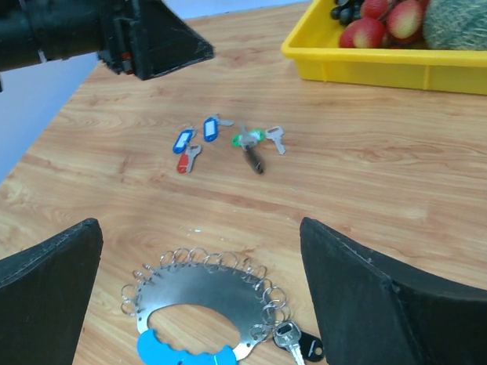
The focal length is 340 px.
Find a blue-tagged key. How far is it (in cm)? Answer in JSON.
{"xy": [188, 132], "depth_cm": 54.5}
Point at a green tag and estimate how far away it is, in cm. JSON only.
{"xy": [258, 132], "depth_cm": 48.0}
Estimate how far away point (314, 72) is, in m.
0.48
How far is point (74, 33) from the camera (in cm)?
28.3
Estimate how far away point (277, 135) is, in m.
0.47
